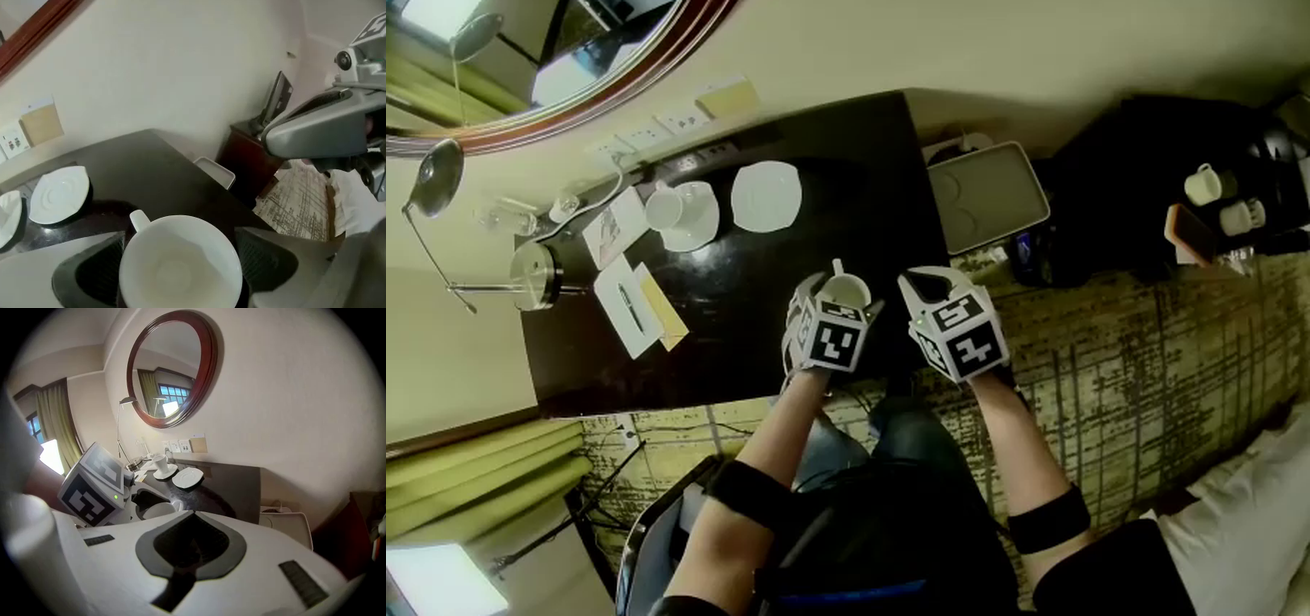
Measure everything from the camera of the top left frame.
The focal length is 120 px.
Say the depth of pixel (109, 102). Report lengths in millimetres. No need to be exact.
311 mm
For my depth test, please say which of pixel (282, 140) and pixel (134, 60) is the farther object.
pixel (134, 60)
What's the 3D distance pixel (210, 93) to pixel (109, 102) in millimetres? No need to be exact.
479 mm
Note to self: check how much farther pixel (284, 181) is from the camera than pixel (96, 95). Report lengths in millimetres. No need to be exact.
1402 mm
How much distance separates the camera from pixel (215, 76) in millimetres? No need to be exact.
573 mm
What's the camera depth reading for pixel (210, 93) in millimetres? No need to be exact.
613 mm
